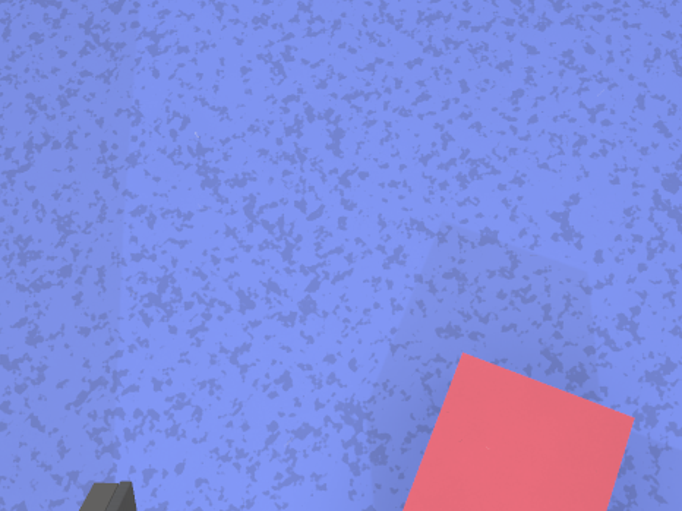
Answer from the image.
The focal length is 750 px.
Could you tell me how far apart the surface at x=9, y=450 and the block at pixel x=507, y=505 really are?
167 millimetres
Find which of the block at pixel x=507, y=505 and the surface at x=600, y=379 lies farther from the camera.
the surface at x=600, y=379
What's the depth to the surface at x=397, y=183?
277 millimetres
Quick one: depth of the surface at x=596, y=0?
295 millimetres
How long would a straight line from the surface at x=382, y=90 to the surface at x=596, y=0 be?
93 millimetres
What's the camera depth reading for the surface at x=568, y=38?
291 millimetres
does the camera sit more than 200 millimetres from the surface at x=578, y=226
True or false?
true
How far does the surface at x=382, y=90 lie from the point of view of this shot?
291 millimetres
